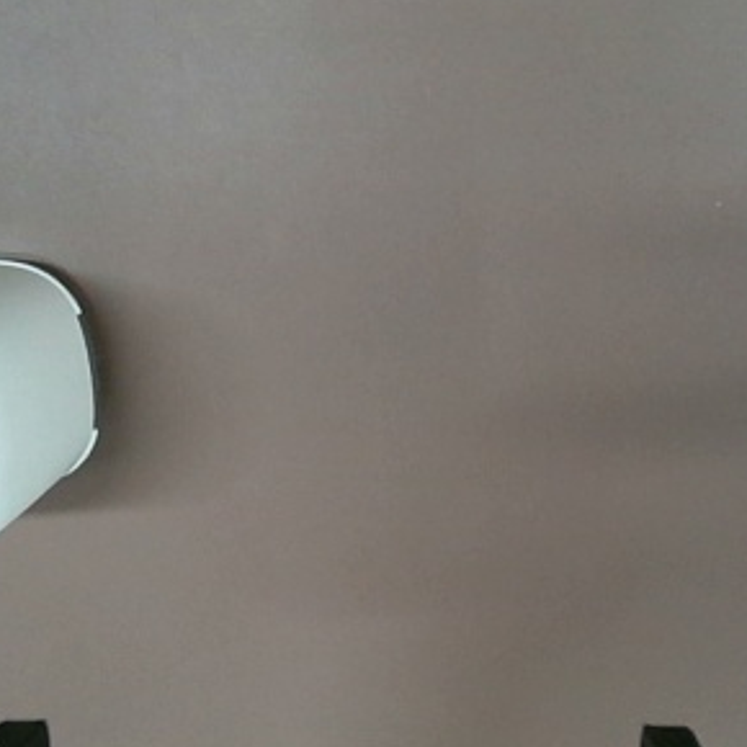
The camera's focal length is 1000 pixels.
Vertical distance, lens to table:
58.5 centimeters
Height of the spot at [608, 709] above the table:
0.0 centimeters
